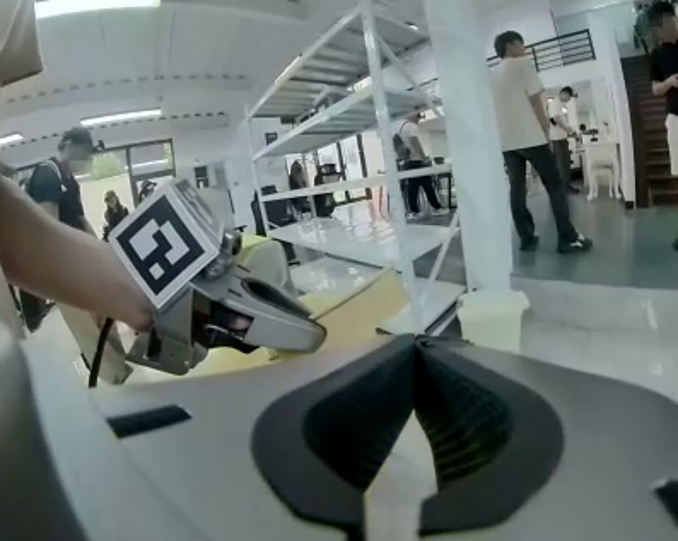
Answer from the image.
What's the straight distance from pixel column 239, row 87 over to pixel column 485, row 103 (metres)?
3.923 m
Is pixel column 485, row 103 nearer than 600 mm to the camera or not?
Nope
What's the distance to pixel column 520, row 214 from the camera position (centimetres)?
164.0 cm
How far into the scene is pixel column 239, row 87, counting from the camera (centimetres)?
344.5 cm
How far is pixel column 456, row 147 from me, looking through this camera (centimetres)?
118.1 cm
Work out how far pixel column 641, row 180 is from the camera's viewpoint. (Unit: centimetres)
135.1 cm
